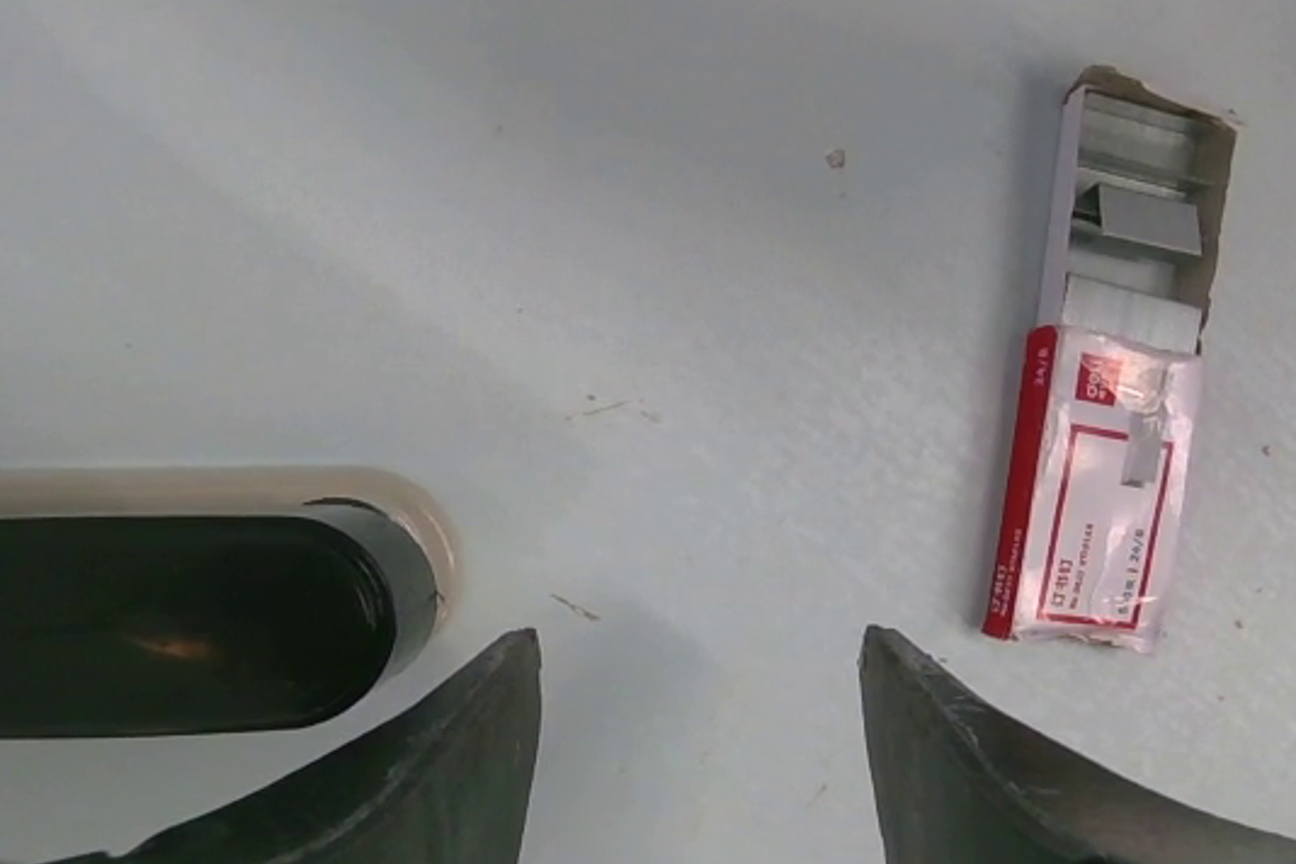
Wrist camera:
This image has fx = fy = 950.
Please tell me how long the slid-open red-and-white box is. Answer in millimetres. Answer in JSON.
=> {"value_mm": 123}
